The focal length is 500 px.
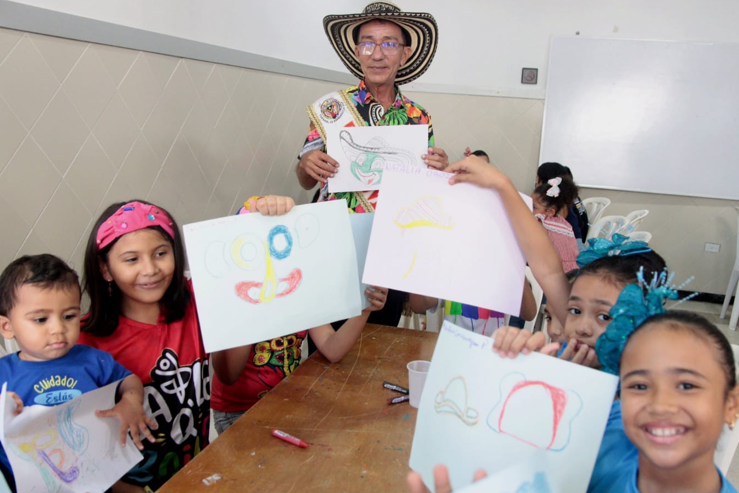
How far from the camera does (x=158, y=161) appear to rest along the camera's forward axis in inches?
88.4

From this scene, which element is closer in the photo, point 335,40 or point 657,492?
point 657,492

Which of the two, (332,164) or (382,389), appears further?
(332,164)

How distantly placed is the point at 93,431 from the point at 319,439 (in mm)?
471

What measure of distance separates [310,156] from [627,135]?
4.55 meters

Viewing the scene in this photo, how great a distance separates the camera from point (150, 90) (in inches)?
85.1

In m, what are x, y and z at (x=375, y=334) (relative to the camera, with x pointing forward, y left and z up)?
(1.78, -0.02, -0.31)

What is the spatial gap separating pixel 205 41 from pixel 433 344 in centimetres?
186

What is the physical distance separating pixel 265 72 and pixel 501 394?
103 inches

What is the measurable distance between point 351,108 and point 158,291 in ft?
3.16

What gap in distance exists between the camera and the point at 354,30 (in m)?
2.19

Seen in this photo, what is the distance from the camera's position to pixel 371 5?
83.0 inches

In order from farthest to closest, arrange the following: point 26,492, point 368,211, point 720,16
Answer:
point 720,16, point 368,211, point 26,492

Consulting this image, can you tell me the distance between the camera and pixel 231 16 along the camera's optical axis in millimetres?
2673

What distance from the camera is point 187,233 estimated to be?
1.25 m

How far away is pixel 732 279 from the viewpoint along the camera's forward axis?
4.80 meters

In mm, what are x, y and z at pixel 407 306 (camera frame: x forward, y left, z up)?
(1972, -151, -236)

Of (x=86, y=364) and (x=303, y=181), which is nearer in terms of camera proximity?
(x=86, y=364)

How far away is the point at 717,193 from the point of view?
5062 mm

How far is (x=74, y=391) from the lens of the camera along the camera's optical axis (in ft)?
3.97

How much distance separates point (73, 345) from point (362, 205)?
1044mm

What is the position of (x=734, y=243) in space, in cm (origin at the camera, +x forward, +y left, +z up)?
(513, -387, 3)

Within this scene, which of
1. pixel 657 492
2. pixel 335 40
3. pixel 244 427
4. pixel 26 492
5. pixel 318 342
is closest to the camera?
pixel 657 492
